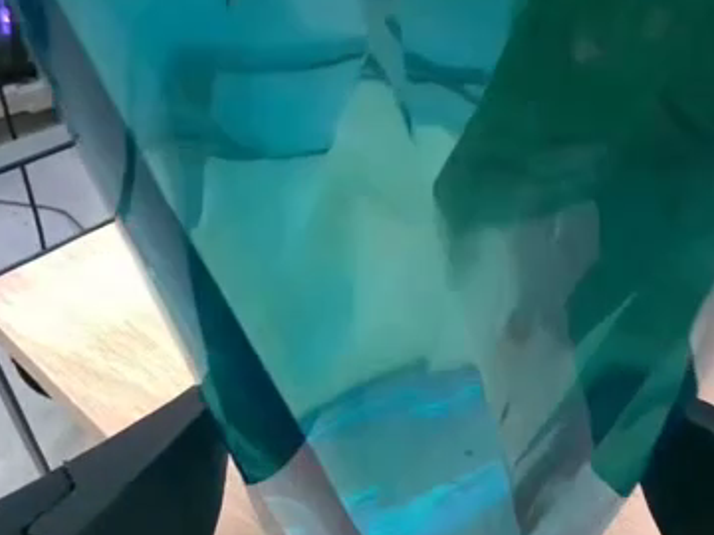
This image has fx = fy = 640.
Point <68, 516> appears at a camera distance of 6.2 cm.
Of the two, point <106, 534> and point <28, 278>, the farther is point <28, 278>.
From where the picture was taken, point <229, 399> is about 8.0 cm away.
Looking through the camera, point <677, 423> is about 8.5 cm away.
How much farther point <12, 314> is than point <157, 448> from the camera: 8.9 cm.
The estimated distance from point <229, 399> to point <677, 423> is 6.0 cm.
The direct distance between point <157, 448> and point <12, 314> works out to 11.1 cm.
